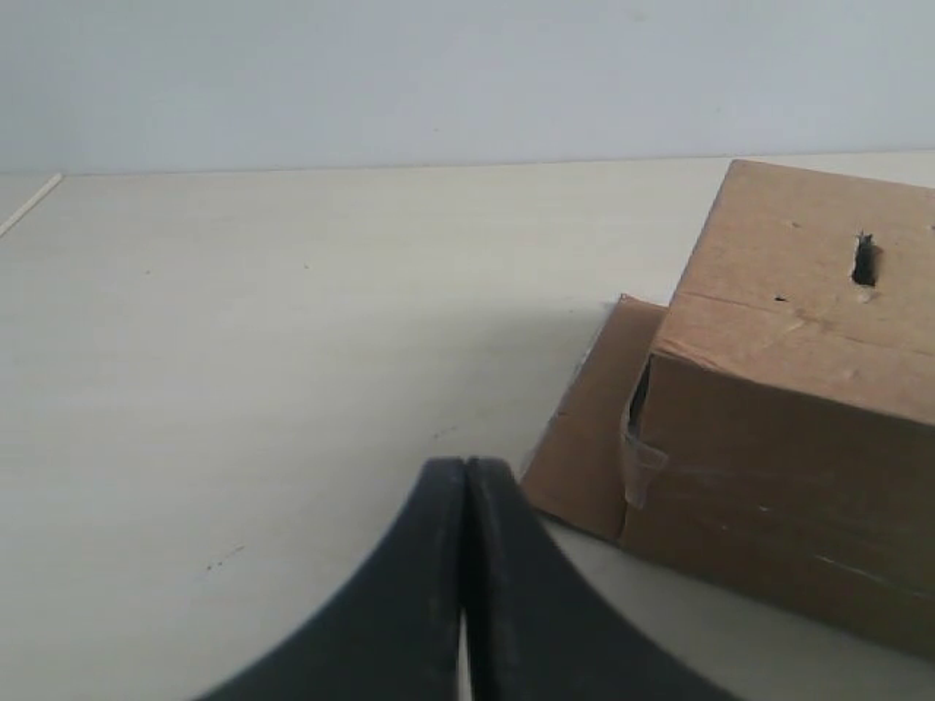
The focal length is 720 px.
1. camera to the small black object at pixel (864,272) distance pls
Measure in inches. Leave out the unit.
12
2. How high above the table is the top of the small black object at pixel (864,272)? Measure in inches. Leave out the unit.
4
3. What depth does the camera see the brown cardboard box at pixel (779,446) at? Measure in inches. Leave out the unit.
10
